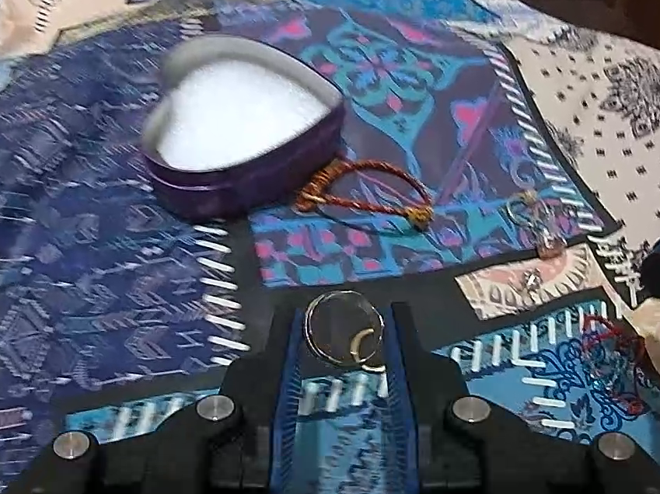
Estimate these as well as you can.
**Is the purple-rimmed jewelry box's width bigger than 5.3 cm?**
Yep

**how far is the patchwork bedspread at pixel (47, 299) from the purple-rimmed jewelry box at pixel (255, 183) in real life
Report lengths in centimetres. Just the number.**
10.9

